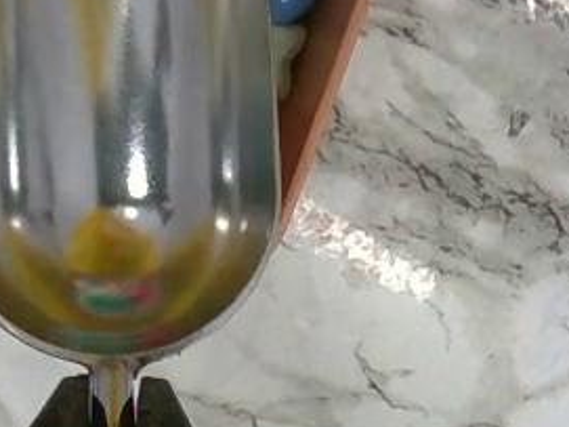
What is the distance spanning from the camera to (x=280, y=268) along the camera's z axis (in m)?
0.232

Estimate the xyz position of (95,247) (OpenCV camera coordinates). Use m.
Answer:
(-0.030, 0.005, 0.130)

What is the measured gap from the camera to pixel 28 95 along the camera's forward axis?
0.127m

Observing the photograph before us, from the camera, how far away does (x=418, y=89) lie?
214 mm

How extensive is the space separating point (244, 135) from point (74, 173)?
2.9 centimetres

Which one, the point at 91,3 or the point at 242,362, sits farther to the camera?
the point at 242,362

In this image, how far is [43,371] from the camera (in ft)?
0.782

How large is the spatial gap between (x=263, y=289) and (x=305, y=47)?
0.077 meters

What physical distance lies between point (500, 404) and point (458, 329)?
34 mm

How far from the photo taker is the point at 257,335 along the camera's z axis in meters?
0.241

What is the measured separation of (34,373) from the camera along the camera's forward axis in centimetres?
23.9

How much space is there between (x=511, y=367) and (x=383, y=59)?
4.17 inches

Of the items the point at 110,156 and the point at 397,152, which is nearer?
the point at 110,156

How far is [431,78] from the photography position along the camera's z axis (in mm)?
213

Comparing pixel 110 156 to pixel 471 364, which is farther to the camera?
pixel 471 364

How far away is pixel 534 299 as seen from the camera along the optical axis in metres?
0.248

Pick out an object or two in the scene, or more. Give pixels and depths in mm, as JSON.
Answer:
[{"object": "metal scoop", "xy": [108, 91], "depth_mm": 130}]

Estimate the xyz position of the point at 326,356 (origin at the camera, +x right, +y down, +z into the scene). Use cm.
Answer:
(1.2, 4.3, 24.8)
